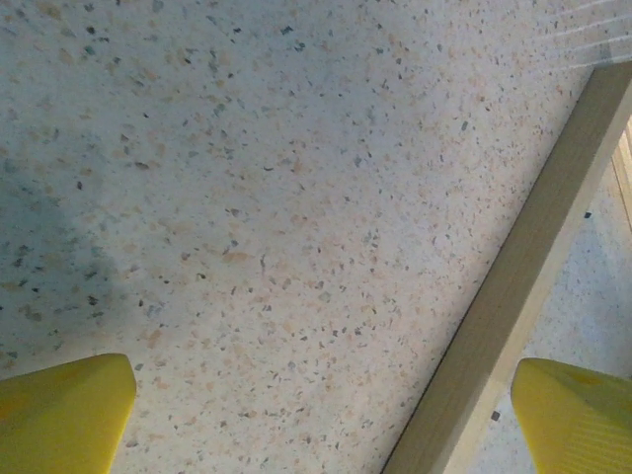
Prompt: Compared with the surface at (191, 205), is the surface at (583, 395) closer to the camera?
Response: yes

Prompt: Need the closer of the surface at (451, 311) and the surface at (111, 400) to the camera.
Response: The surface at (111, 400), by the look of it.

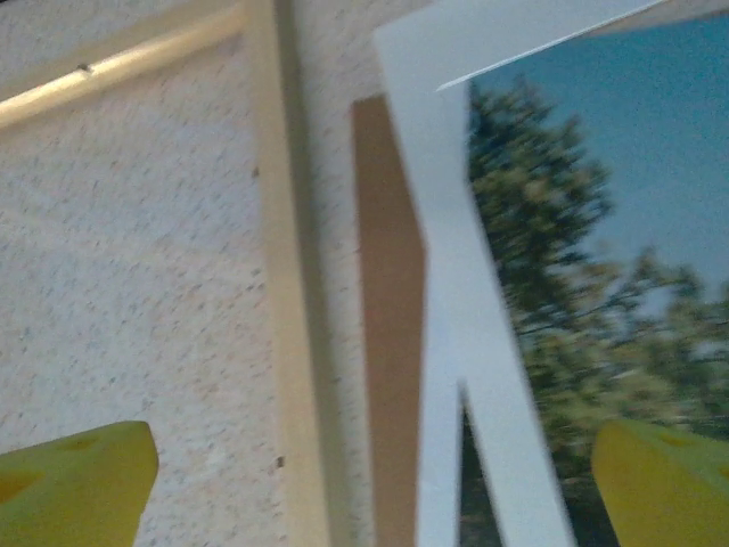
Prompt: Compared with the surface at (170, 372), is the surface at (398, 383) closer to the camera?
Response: yes

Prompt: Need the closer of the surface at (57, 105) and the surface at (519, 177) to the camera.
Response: The surface at (519, 177), by the look of it.

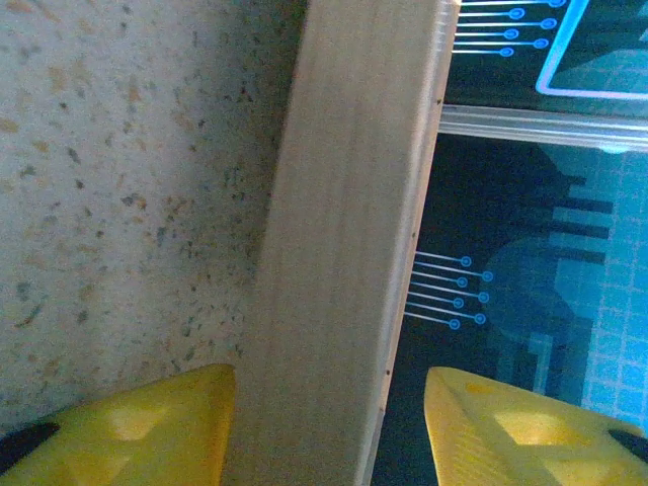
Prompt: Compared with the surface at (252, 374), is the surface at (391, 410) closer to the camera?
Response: no

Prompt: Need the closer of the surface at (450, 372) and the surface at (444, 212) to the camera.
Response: The surface at (450, 372), by the look of it.

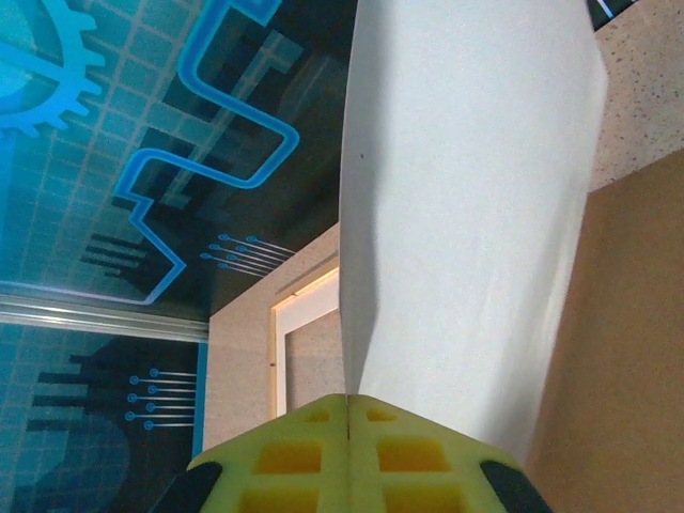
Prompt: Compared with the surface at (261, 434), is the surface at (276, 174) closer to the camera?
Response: no

